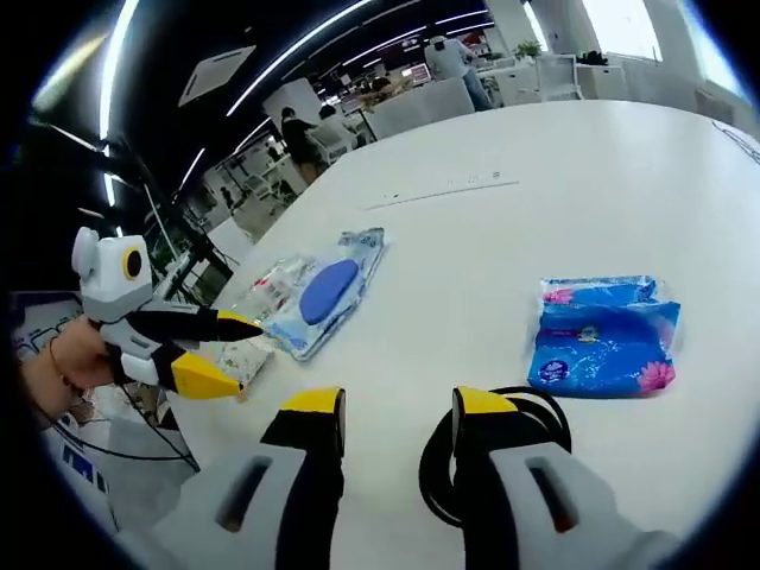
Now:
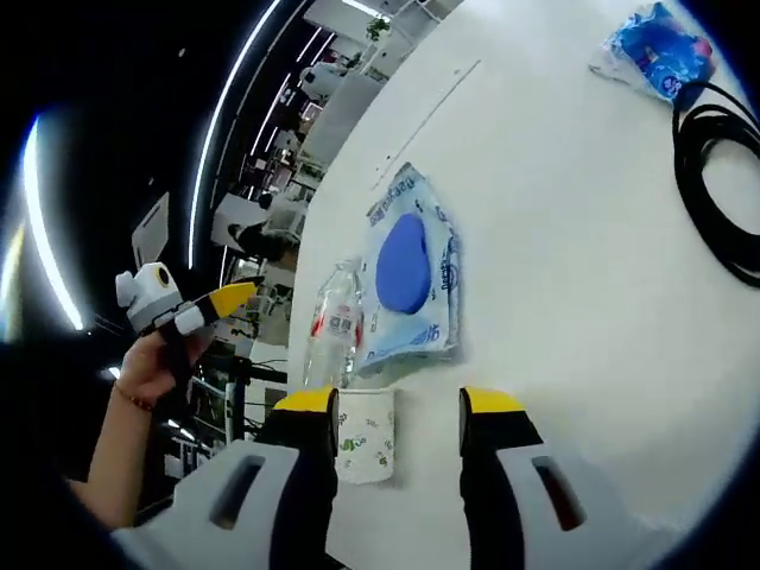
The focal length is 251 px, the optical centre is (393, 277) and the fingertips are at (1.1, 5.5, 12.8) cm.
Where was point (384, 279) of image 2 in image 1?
[310, 290]
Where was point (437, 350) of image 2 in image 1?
[295, 356]
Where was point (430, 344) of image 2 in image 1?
[295, 350]
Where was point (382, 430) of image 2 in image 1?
[249, 367]
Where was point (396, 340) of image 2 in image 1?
[288, 329]
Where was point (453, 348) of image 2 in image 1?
[304, 360]
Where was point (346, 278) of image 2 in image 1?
[298, 264]
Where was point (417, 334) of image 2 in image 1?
[297, 337]
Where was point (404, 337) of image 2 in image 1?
[292, 332]
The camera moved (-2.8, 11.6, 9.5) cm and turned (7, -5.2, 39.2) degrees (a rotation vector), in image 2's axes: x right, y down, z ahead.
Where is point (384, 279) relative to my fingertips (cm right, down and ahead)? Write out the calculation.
Same point in image 1: (310, 290)
Lens distortion: small
Corrected for the turn = (310, 290) rotated by (-7, 5.2, -39.2) degrees = (368, 361)
Parallax in y = 361 - 279 = 82 px
Pixels from centre = 361 - 277 = 84 px
Depth = (focal length × move down - pixels from centre × move ahead) / parallax = (251 × 11.6 - 84 × 9.5) / 82 = (2911.6 - 798) / 82 = 2113.6 / 82 = 25.8 cm
Right of the camera = (x - centre x) × depth / focal length = (384 - 393) × 25.8 / 251 = -0.9 cm
Down from the camera = (y - centre y) × depth / focal length = (279 - 277) × 25.8 / 251 = 0.2 cm
From the fingertips = (right, down, depth) - fingertips = (-0.9, 0.2, 25.8) - (1.1, 5.5, 12.8) = (-2.0, -5.3, 13.0) cm
Between the fingers? no
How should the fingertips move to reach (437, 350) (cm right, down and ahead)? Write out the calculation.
Same point in image 1: (295, 356)
Lens distortion: too large to triangulate
Estimated depth ≈ 16.0 cm
Right of the camera ≈ 2.9 cm
Down from the camera ≈ 4.9 cm
From the fingertips = (right, down, depth) - fingertips = (2.9, 4.9, 16.0) - (1.1, 5.5, 12.8) = (1.8, -0.6, 3.2) cm
Between the fingers? no
